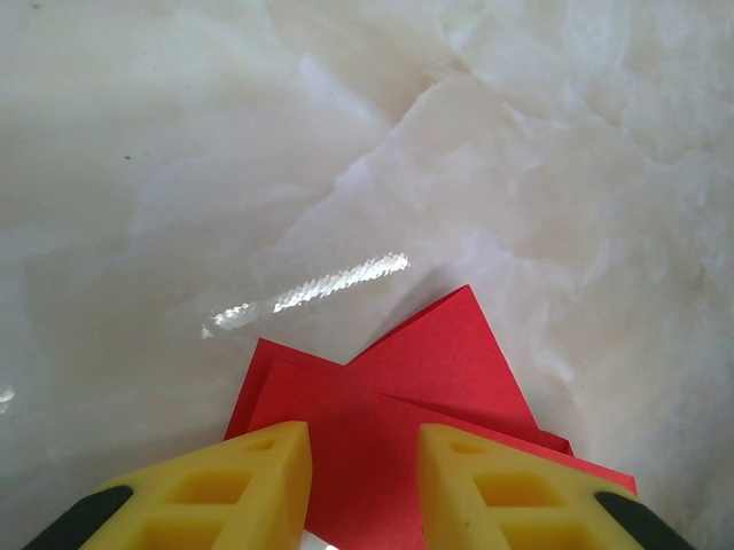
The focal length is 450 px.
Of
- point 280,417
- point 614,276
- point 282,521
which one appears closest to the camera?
point 282,521

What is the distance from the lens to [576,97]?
5.60 inches

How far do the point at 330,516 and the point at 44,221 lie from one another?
0.079 metres

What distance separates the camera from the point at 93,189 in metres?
0.080

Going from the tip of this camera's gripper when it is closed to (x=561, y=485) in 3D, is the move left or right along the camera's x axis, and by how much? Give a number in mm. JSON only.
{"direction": "right", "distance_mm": 29}

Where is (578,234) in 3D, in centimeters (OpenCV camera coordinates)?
(6.8, -1.4, 14.0)

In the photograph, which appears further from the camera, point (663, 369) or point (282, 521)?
point (663, 369)

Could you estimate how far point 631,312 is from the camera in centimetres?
15.0

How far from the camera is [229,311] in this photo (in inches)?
3.54

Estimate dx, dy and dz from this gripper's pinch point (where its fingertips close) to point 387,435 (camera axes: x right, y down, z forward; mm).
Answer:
(5, 0, 5)

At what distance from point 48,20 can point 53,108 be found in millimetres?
16

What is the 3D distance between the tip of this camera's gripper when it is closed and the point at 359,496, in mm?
13

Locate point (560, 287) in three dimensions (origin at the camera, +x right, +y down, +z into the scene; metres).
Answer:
(0.060, 0.002, 0.135)

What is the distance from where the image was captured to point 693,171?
0.566 ft

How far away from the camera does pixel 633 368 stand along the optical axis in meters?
0.150

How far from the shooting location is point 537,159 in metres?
0.133

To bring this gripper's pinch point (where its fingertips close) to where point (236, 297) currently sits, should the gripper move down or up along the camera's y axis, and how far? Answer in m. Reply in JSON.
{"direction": "up", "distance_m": 0.031}

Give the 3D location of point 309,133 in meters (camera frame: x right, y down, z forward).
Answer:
(-0.011, -0.032, 0.099)

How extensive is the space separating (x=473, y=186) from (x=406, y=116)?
0.085 feet

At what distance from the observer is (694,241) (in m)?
0.171

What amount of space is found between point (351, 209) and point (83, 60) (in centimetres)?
5.8

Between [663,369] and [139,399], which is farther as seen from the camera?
[663,369]

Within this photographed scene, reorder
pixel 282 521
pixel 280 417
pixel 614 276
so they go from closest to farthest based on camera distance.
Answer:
pixel 282 521 < pixel 280 417 < pixel 614 276

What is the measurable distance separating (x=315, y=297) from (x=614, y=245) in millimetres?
107

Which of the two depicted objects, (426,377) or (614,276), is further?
(614,276)

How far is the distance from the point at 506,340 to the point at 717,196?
0.422 ft

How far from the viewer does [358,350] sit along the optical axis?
0.103 metres
